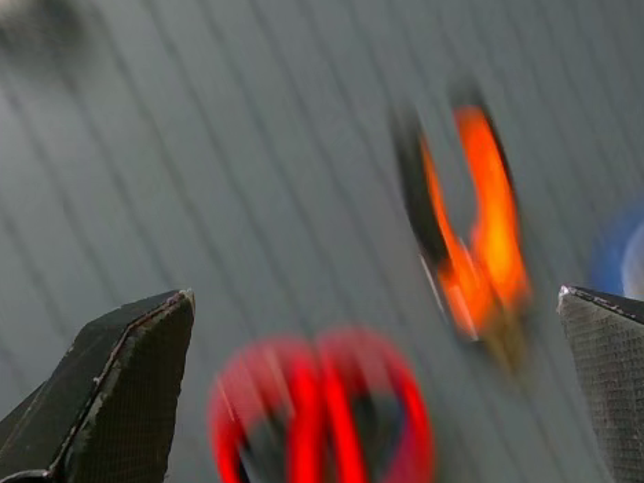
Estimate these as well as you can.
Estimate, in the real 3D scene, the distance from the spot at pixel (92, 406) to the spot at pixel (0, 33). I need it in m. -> 0.270 meters
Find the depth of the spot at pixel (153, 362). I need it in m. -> 0.081 meters
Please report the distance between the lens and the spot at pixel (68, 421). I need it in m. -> 0.062 meters
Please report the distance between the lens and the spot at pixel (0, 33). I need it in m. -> 0.267 meters
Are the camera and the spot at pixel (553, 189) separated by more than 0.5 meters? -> no
